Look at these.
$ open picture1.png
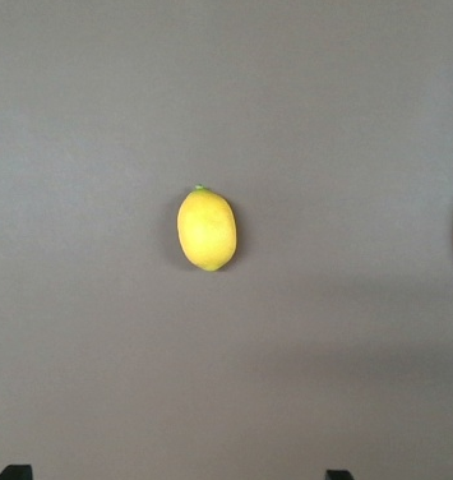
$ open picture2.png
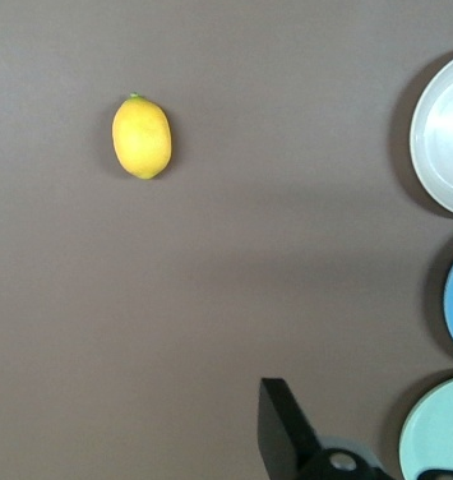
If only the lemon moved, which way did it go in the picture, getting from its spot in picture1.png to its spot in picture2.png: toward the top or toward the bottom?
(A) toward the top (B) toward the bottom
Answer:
A
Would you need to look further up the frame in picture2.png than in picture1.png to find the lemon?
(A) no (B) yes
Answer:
B
